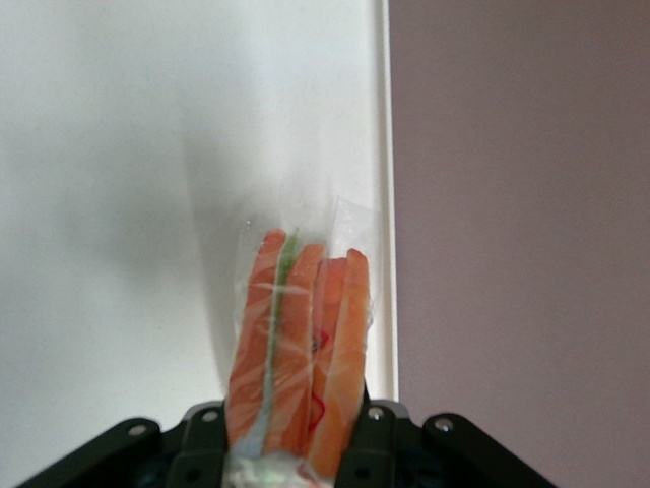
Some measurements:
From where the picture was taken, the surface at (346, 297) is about 15.1 cm away.
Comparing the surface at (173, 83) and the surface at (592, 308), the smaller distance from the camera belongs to the surface at (173, 83).
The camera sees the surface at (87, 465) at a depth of 8.8 cm.
